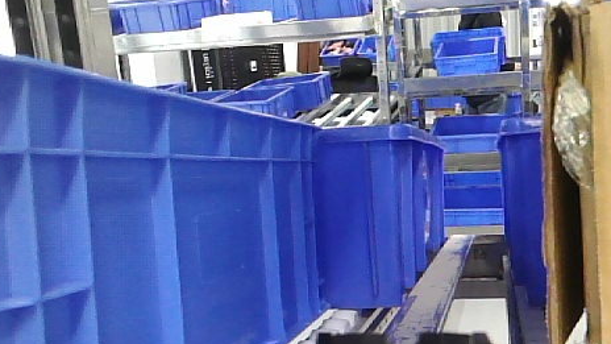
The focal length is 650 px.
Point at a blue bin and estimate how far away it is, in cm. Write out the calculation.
Pixel: (520, 137)
Opposite edges: (518, 120), (525, 287)
Size in the image = √((525 - 518)² + (287 - 120)²) = 167 px
Real size ≈ 15.4 cm
Distance = focal length × real size / size in the image = 650 × 15.4 / 167 = 59.9 cm
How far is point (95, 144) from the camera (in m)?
0.26
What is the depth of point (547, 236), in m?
0.28
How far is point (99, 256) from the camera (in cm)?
26.6
